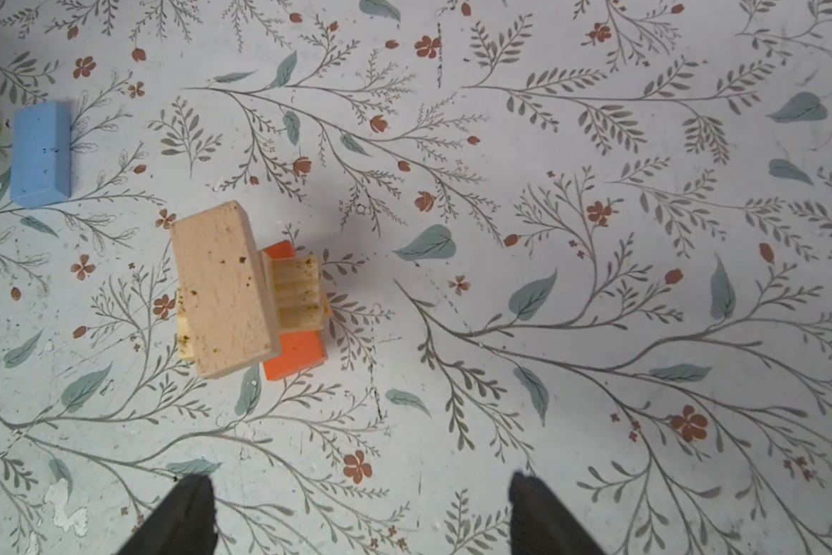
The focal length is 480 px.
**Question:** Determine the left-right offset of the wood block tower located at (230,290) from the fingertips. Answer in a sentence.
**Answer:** Relative to the jaws, the side-to-side position of the wood block tower located at (230,290) is 48 mm to the left.

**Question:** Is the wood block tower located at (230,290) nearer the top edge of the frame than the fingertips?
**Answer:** Yes.

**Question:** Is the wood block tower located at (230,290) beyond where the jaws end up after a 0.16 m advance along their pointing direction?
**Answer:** No

